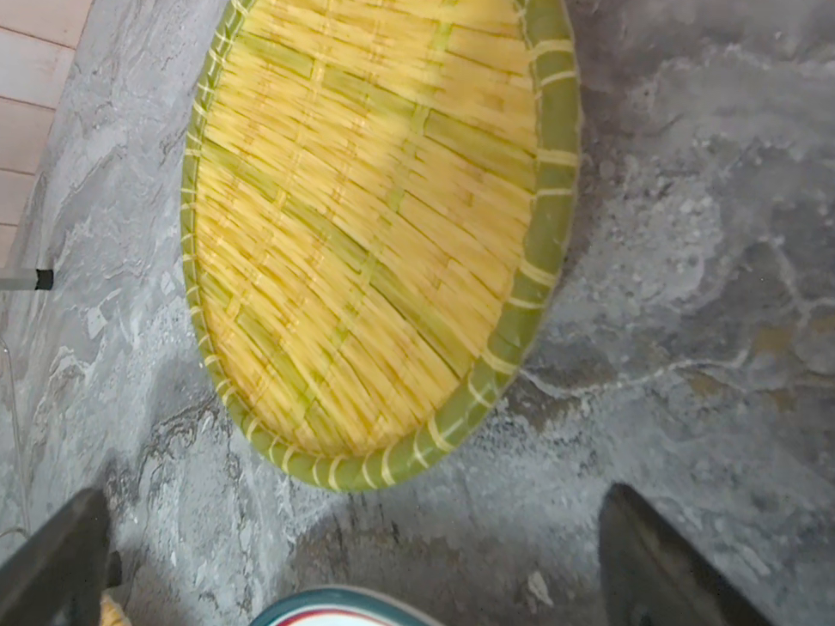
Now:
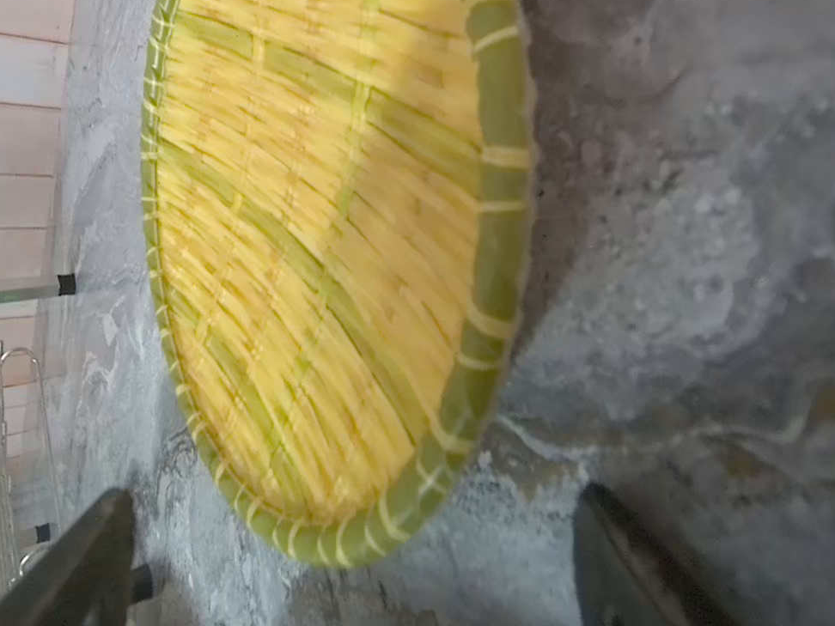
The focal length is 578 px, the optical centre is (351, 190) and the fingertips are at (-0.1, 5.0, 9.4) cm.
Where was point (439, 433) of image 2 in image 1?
[490, 359]
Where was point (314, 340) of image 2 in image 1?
[355, 312]
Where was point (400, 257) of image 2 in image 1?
[450, 238]
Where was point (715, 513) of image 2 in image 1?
[684, 423]
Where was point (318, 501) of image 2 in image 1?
[357, 440]
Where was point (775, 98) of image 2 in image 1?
[738, 138]
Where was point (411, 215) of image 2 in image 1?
[462, 207]
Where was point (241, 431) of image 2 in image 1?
[273, 393]
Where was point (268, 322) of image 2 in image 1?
[305, 300]
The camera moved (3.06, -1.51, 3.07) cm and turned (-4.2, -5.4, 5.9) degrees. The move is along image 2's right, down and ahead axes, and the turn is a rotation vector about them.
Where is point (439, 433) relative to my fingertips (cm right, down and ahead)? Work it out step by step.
Match in image 1: (490, 359)
Lens distortion: small
With the camera's turn undone = (490, 359) rotated by (4.2, 5.4, -5.9) degrees = (561, 300)
Parallax in y = 300 - 433 = -133 px
Pixels from centre = 300 - 190 = 110 px
Depth = (focal length · move down - pixels from centre · move ahead) / parallax = (578 · (-1.51) - 110 · 3.07) / (-133) = (-872.78 - 337.7) / (-133) = -1210.48 / (-133) = 9.1 cm
Right of the camera ≈ 1.4 cm
Down from the camera ≈ 3.6 cm
From the fingertips = (right, down, depth) - fingertips = (1.4, 3.6, 9.1) - (-0.1, 5.0, 9.4) = (1.5, -1.4, -0.3) cm
Between the fingers? maybe
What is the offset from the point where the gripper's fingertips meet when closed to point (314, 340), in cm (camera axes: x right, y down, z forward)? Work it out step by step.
Match in image 1: (355, 312)
Lens distortion: small
With the camera's turn undone = (355, 312) rotated by (4.2, 5.4, -5.9) degrees = (420, 265)
Parallax in x = 420 - 314 = 106 px
Pixels from centre = 420 - 351 = 69 px
Depth = (focal length · move right - pixels from centre · move ahead) / parallax = (578 · 3.06 - 69 · 3.07) / 106 = (1768.68 - 211.83) / 106 = 1556.85 / 106 = 14.7 cm
Right of the camera ≈ -0.9 cm
Down from the camera ≈ 3.6 cm
From the fingertips = (right, down, depth) - fingertips = (-0.9, 3.6, 14.7) - (-0.1, 5.0, 9.4) = (-0.8, -1.4, 5.3) cm
Between the fingers? no
